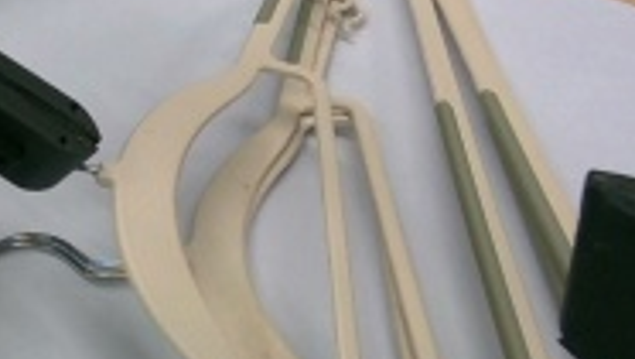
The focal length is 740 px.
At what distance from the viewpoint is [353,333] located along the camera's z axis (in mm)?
234

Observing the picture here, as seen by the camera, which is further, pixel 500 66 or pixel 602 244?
pixel 500 66

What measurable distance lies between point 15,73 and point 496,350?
0.16 metres

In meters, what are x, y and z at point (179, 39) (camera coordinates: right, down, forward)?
(-0.067, -0.067, 0.349)

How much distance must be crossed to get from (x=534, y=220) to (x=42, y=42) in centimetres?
23.5

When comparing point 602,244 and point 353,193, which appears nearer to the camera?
point 602,244

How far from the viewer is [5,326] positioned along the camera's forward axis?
0.23 m

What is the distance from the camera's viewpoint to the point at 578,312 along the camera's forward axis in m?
0.10

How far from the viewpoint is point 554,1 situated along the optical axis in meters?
0.38

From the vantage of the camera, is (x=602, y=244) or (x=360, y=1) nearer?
(x=602, y=244)

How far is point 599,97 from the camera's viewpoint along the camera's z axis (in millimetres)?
324

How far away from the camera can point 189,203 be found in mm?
272

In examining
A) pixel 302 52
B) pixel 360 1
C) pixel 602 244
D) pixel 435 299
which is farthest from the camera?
pixel 360 1

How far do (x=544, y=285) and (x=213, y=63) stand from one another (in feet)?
0.56

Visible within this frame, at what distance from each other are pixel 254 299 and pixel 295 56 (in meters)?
0.13

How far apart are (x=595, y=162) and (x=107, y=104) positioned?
0.20 meters

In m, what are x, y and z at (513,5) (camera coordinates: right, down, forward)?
(0.093, -0.085, 0.376)

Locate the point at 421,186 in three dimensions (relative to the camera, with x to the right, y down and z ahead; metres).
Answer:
(0.037, 0.002, 0.284)

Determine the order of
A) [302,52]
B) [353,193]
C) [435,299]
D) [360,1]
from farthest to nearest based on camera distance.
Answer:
1. [360,1]
2. [302,52]
3. [353,193]
4. [435,299]

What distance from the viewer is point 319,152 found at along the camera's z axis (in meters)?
0.29

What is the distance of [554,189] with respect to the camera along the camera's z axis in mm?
277

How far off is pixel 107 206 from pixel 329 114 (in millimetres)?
96

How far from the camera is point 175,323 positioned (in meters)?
0.19
